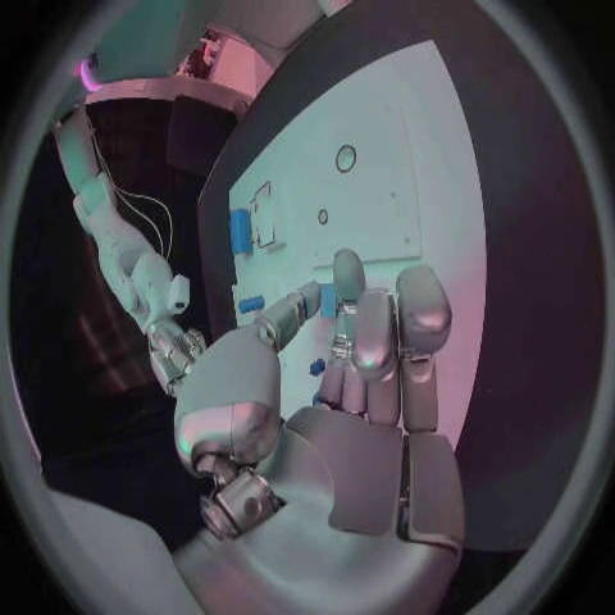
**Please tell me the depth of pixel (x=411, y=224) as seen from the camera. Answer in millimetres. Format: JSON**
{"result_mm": 112}

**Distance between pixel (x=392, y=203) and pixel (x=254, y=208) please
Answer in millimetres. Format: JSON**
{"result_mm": 192}

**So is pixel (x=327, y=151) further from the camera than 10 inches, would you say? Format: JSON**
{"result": false}

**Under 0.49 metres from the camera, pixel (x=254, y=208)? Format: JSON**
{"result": true}

